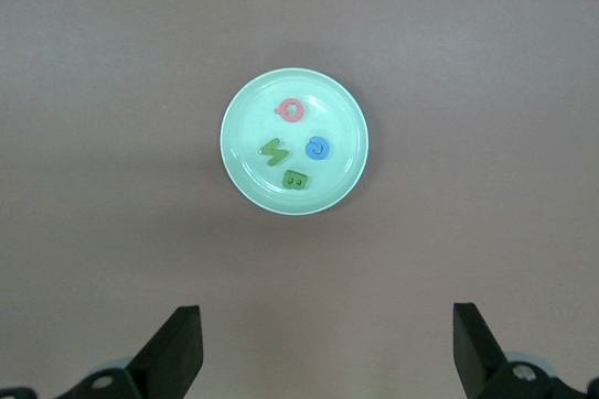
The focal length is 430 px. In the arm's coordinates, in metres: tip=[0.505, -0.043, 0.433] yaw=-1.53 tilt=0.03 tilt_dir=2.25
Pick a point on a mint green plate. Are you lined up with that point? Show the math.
Mint green plate: pixel (295, 129)
Spot straight below the gripper: (351, 158)
Error right in the picture ≈ -0.077 m
Error up in the picture ≈ 0.040 m
Picture right, in the arm's axes = (cos(yaw), sin(yaw)) = (cos(-1.53), sin(-1.53)) = (0.041, -0.999)
Picture up, in the arm's axes = (-sin(yaw), cos(yaw)) = (0.999, 0.041)
Move = error right × picture right + error up × picture up = -0.077 × (0.041, -0.999) + 0.040 × (0.999, 0.041) = (0.037, 0.079) m
Target = tip + move = (0.505, -0.043) + (0.037, 0.079) = (0.542, 0.036) m
Length of the move = √(0.037² + 0.079²) = 0.087 m
Lined up (within 0.02 m)? 0.087 ≥ 0.02, so no
